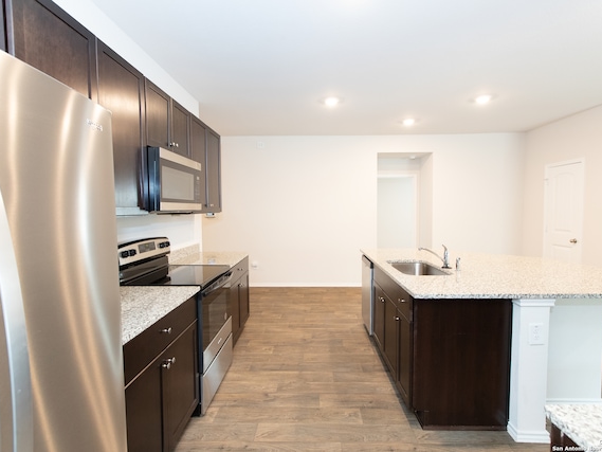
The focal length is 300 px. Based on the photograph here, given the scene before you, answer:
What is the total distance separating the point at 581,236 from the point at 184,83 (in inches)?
205

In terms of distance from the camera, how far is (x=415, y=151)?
5.13 metres

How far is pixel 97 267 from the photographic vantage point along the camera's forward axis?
0.87 meters

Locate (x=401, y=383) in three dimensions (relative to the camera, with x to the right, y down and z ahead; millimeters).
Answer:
(690, 1081, 2014)

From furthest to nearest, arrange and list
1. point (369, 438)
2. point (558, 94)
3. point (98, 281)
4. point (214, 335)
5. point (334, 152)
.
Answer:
point (334, 152) → point (558, 94) → point (214, 335) → point (369, 438) → point (98, 281)

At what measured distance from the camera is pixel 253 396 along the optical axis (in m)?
2.17

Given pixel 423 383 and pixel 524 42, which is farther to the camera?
pixel 524 42

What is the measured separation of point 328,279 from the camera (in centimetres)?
519

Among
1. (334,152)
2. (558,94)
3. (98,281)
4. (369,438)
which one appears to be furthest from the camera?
(334,152)

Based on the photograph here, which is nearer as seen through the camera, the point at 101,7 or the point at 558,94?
the point at 101,7

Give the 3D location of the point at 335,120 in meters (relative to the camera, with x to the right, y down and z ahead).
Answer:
(0.50, -1.50, 4.17)

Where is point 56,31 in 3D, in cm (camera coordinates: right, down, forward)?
(-107, -85, 131)

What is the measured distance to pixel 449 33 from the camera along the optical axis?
2.11m

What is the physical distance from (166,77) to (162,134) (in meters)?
0.86

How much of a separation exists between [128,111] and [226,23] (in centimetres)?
88

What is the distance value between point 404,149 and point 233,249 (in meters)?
3.47

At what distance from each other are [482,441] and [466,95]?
10.6ft

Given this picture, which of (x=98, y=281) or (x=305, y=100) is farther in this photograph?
(x=305, y=100)

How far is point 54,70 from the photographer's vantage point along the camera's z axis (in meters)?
1.30

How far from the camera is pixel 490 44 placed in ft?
7.40

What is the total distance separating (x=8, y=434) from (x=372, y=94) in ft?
11.5

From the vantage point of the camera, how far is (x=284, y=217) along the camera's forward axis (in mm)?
5188

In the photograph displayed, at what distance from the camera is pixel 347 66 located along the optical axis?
8.49 ft
